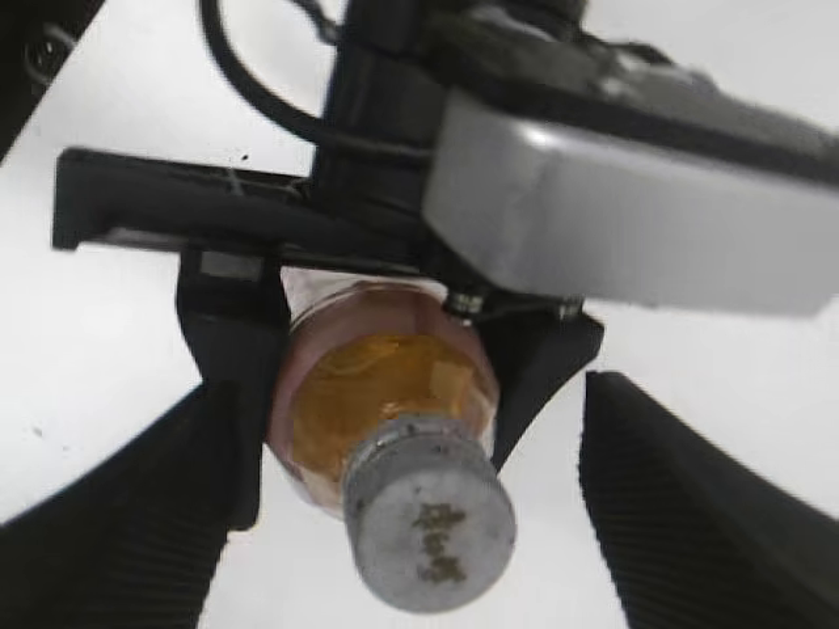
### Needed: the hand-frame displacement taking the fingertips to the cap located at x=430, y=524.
right 0.2 cm; down 0.9 cm; back 1.6 cm

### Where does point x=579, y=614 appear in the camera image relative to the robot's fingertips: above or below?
below

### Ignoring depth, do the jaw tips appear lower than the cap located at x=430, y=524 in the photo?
no

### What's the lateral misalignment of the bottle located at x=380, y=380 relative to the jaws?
left 0.8 cm

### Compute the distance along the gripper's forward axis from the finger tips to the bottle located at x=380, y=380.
around 2.3 cm

